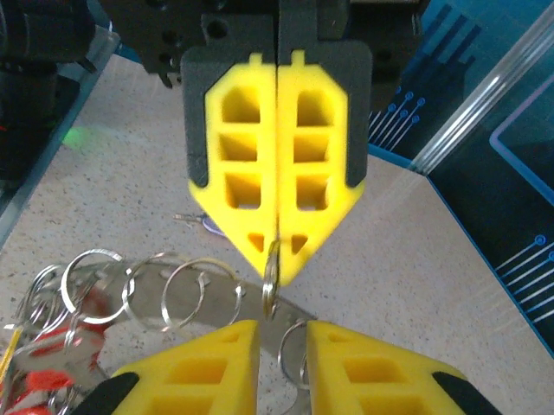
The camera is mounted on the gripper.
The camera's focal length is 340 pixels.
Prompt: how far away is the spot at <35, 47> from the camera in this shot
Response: 26.9 cm

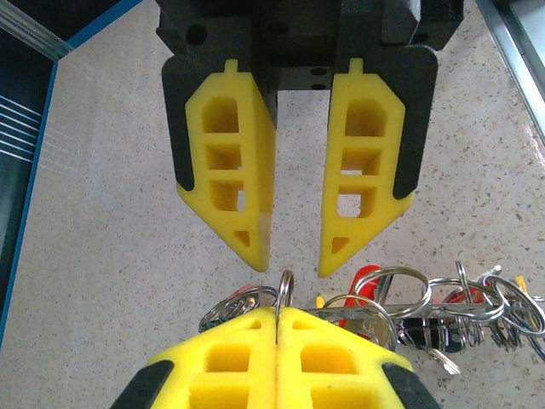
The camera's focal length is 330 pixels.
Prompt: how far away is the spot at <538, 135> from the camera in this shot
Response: 24.2 cm

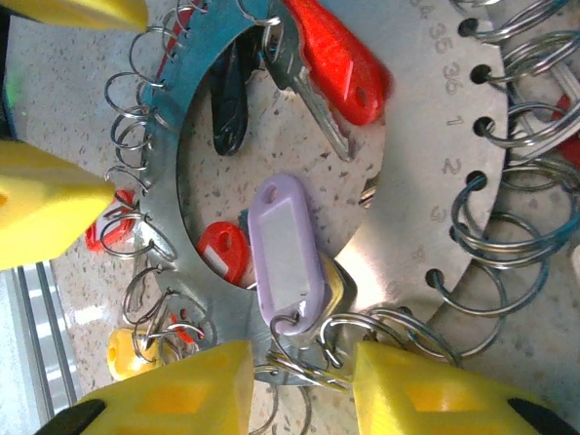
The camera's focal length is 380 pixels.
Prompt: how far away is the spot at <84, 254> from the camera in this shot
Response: 20.9 cm

